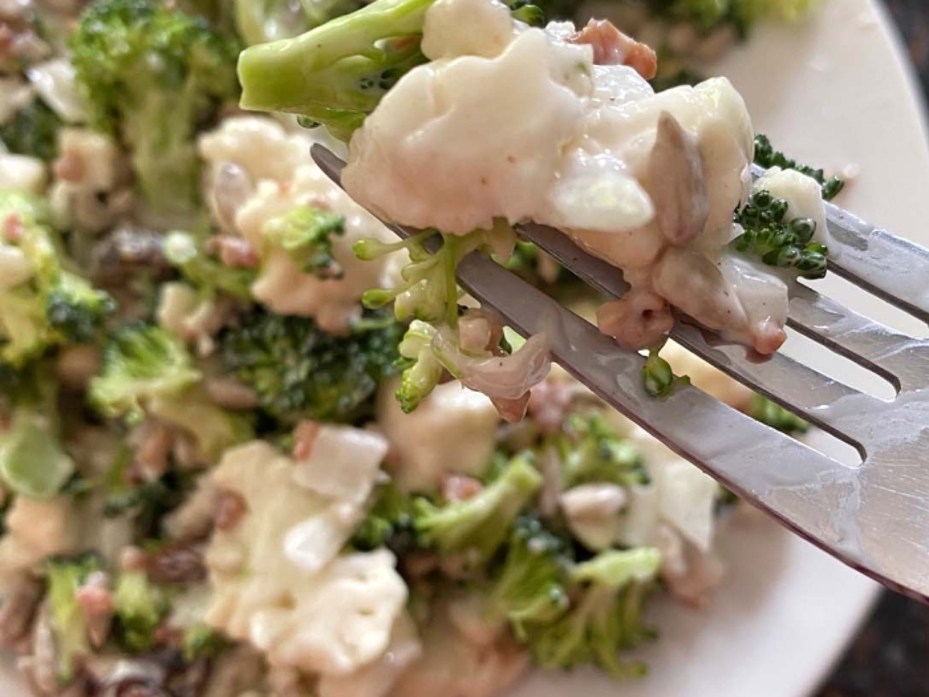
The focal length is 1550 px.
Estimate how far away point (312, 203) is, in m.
0.195
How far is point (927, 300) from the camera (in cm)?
15.0
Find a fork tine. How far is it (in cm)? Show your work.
Position in the image: (682, 414)
Opposite edges: (461, 267), (857, 551)
Apparent size = √((857 − 461)² + (551 − 267)²) = 487 px
Actual size ≈ 4.5 cm
Distance from the camera = focal length × actual size / apparent size = 1550 × 4.5 / 487 = 14.3 cm
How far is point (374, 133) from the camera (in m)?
0.135
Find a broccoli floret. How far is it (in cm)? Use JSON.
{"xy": [388, 23], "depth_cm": 13.5}
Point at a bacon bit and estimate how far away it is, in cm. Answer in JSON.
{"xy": [617, 47], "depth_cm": 14.5}
